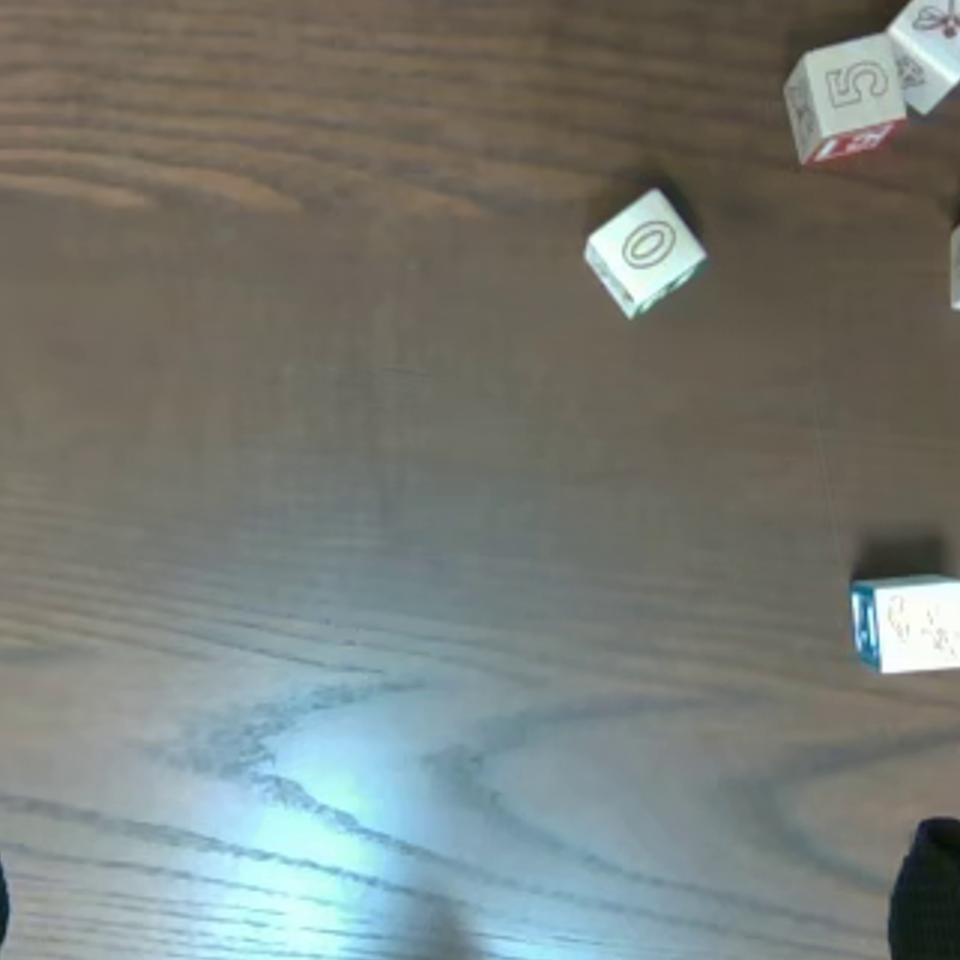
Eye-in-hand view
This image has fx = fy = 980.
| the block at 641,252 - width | 3 centimeters. |
